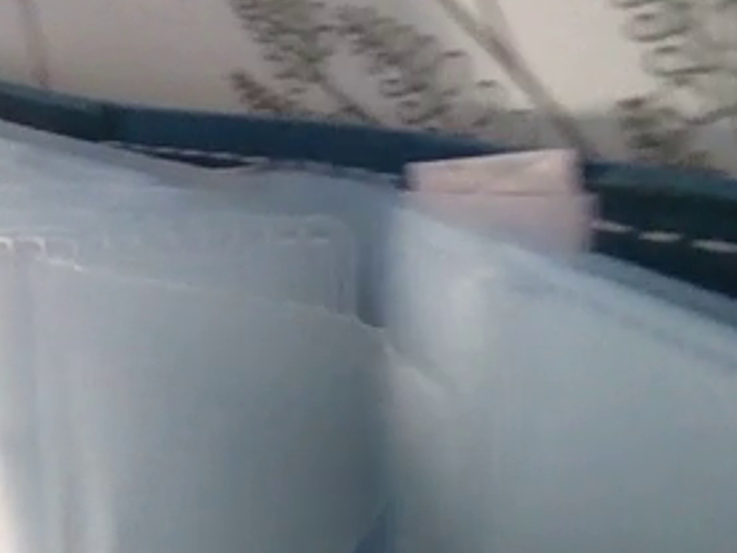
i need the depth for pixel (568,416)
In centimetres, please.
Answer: 7.3 centimetres
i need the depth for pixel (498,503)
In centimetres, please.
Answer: 7.8 centimetres
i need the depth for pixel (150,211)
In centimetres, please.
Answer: 9.7 centimetres
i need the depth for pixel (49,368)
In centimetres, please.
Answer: 10.7 centimetres
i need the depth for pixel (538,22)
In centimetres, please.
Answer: 7.4 centimetres
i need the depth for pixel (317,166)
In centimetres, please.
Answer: 8.8 centimetres
